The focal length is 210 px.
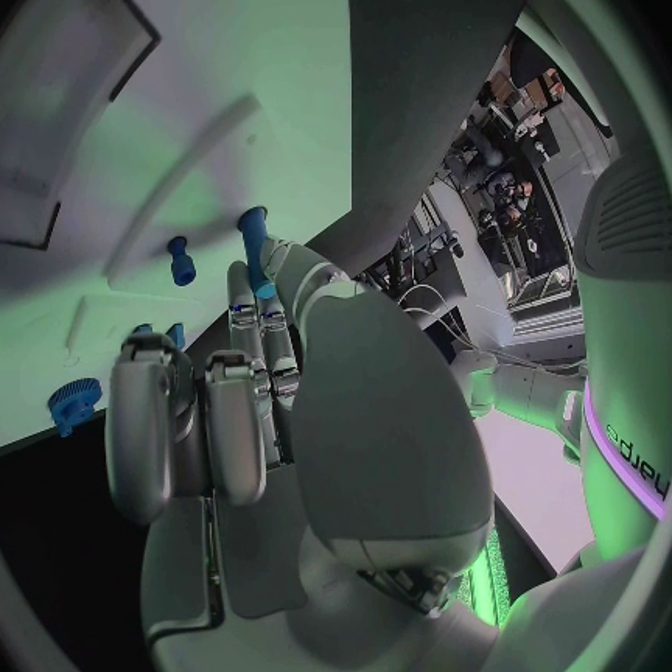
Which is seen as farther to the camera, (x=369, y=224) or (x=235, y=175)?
(x=369, y=224)

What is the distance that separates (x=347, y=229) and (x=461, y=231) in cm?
314.8

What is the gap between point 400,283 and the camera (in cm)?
75.1

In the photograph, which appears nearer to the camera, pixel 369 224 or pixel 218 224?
pixel 218 224

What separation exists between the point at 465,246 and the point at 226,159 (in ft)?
11.038

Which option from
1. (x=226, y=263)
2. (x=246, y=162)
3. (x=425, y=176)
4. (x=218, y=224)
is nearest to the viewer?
(x=246, y=162)

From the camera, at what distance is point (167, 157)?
5.8cm

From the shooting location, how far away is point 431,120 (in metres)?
0.149

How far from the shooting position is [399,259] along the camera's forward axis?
0.703 m

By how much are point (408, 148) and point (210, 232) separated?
0.640 feet

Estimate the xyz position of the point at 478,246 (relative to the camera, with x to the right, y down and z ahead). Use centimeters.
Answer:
(210.5, -104.5, 260.4)

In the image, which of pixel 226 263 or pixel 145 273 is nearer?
pixel 145 273

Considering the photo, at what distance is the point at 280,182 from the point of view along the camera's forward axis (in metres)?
0.120

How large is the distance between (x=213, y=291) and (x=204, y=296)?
0.033 feet

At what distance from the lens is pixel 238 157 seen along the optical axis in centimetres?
8.2

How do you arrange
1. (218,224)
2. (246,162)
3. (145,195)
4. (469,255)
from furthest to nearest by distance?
1. (469,255)
2. (218,224)
3. (246,162)
4. (145,195)

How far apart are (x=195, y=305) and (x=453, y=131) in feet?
1.043

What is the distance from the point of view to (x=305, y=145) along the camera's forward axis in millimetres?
107

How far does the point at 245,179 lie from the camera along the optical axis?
0.096m

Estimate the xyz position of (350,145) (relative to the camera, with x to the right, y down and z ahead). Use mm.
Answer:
(13, -113, 131)

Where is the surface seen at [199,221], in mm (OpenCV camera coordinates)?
(-75, -52, 96)

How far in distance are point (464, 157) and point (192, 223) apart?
2993 millimetres

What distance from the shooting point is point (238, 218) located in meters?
0.118
